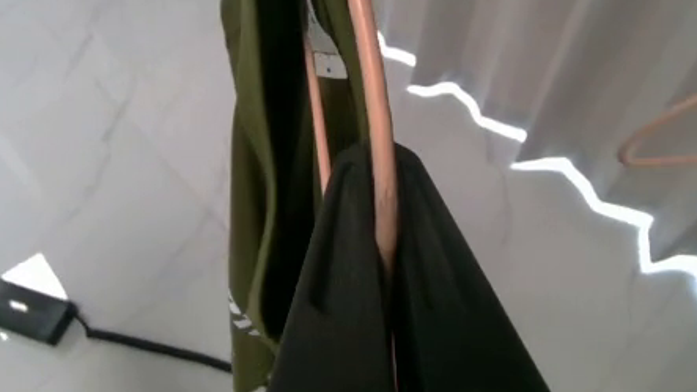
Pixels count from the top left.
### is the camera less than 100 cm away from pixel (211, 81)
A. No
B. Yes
A

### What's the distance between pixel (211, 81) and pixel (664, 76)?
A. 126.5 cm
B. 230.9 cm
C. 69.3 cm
A

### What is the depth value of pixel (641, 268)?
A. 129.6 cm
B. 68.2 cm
A

